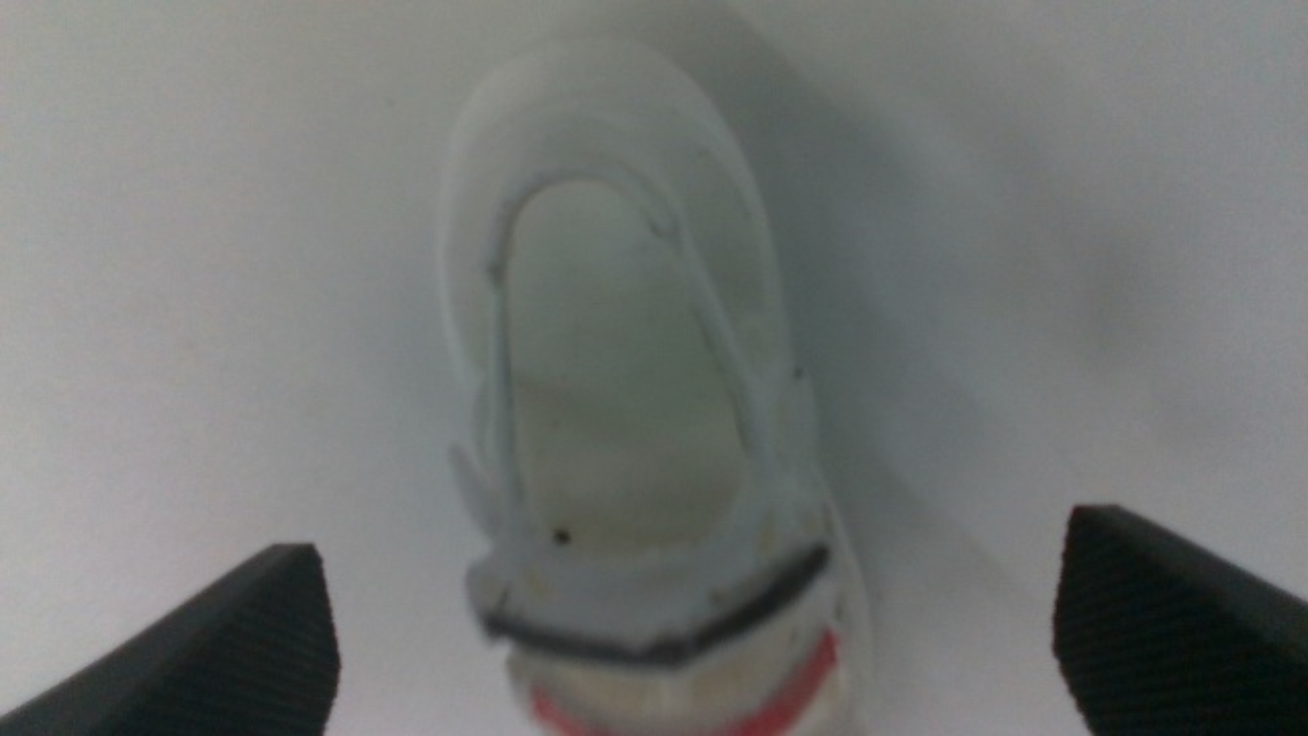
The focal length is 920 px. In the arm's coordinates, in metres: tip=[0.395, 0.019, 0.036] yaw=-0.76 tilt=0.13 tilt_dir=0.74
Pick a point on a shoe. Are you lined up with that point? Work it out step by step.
Shoe: pixel (622, 409)
Where the gripper would land: (682, 488)
Gap right in the picture: about -0.010 m
Gap up in the picture: about 0.014 m
Picture right, in the arm's axes = (cos(yaw), sin(yaw)) = (cos(-0.76), sin(-0.76)) = (0.725, -0.689)
Picture up, in the arm's axes = (-sin(yaw), cos(yaw)) = (0.689, 0.725)
Move = gap right * picture right + gap up * picture up = -0.010 * (0.725, -0.689) + 0.014 * (0.689, 0.725) = (0.002, 0.017) m
Target = tip + move = (0.395, 0.019) + (0.002, 0.017) = (0.397, 0.036) m
Length of the move = sqrt(0.002^2 + 0.017^2) = 0.017 m
Lined up (within 0.02 m)? 0.017 < 0.02, so yes
